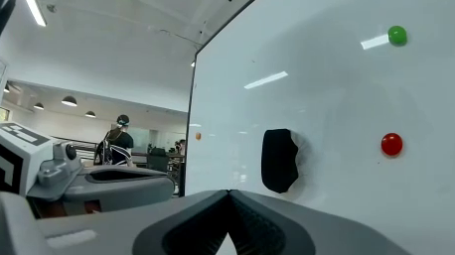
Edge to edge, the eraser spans 6.0 centimeters.
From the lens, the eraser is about 24.5 centimeters away.
